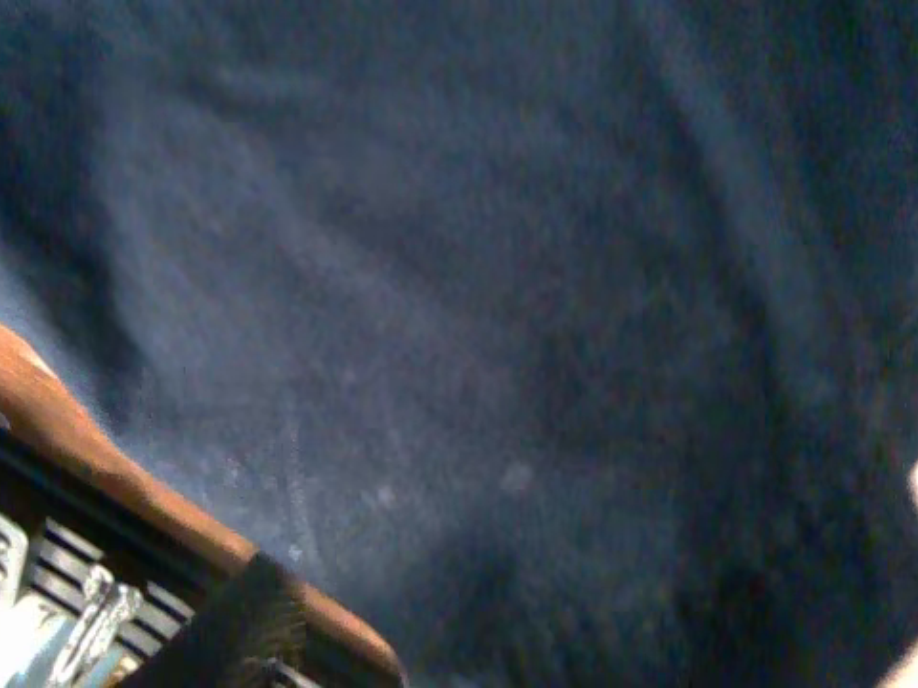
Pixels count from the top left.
Q: What's the left-right and up-down distance between where the gripper is pointing and the navy cloth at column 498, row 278? A rough figure will do.
A: 2 cm to the right, 3 cm up
Q: How far ahead of your fingertips is the navy cloth, counting only the way the gripper faces? A rough figure will do.
A: 6 cm
